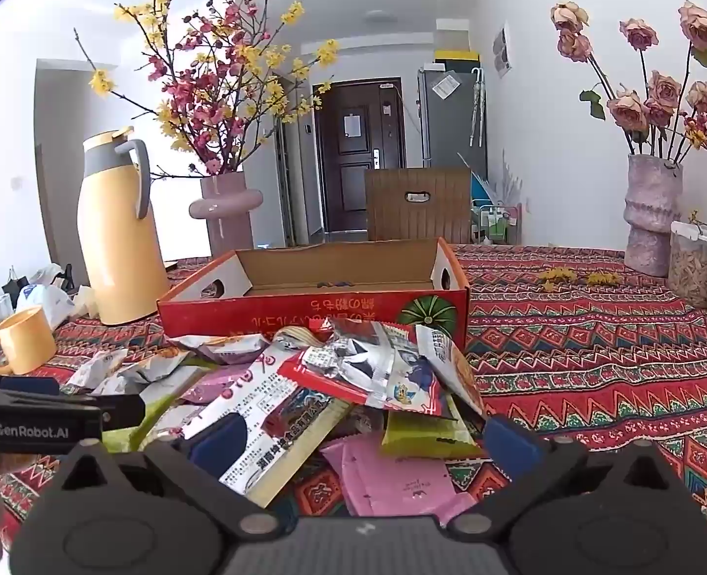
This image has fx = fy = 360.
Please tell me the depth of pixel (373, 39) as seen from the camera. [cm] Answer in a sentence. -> Relative to the camera, pixel (373, 39) sits at a depth of 371.2 cm.
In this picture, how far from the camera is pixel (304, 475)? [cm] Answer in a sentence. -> From the lens, pixel (304, 475) is about 21.1 cm away.
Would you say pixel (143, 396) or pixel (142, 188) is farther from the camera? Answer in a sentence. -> Seen from the camera, of pixel (143, 396) and pixel (142, 188) the further one is pixel (142, 188).
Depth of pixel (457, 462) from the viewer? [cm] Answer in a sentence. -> Relative to the camera, pixel (457, 462) sits at a depth of 21.1 cm.
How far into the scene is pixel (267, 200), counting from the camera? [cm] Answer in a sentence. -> The camera is separated from pixel (267, 200) by 333.2 cm.
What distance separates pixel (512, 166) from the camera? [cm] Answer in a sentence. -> From where the picture was taken, pixel (512, 166) is about 210.8 cm away.
